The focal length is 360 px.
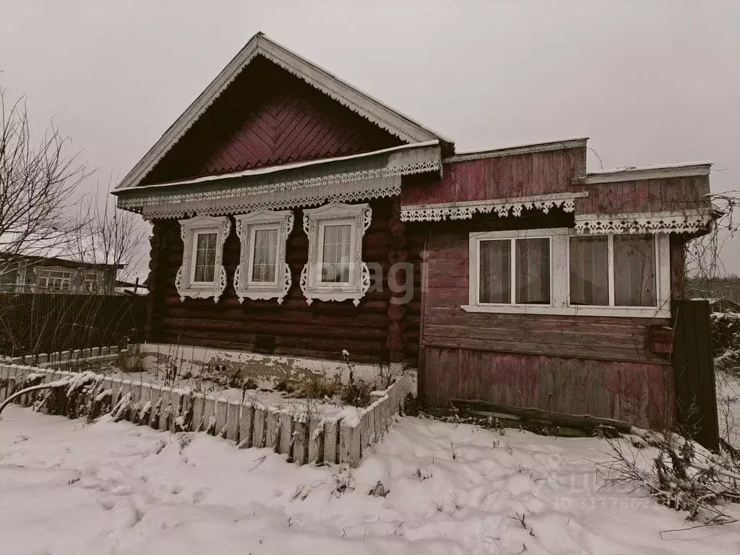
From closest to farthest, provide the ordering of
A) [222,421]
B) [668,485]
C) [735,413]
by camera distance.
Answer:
1. [668,485]
2. [222,421]
3. [735,413]

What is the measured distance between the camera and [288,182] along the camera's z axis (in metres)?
7.13

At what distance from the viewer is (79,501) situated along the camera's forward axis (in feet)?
9.30

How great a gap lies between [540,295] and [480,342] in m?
1.21

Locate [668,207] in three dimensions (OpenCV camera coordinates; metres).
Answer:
(3.94, -0.92, 4.71)

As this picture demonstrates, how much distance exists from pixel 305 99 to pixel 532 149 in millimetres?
5206

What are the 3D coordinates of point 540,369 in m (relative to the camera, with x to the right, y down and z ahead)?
(2.61, 1.41, 5.47)

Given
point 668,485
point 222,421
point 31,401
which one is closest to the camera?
point 668,485

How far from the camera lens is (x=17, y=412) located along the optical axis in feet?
16.1

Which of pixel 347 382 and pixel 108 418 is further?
pixel 347 382

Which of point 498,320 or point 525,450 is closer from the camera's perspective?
point 525,450

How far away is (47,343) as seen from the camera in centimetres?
757

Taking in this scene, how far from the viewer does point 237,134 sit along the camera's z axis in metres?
8.88

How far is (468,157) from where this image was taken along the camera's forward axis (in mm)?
5785

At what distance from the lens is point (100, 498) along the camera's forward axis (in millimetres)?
2904

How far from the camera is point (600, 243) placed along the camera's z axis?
5.38m

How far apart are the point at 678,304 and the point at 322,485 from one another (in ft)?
16.7

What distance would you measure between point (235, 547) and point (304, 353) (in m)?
5.07

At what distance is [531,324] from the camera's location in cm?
560

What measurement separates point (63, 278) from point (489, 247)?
29.2m

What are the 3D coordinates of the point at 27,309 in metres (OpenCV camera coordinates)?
(-8.04, 0.76, 8.39)

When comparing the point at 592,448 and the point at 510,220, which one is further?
the point at 510,220

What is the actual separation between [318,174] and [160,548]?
5.84m
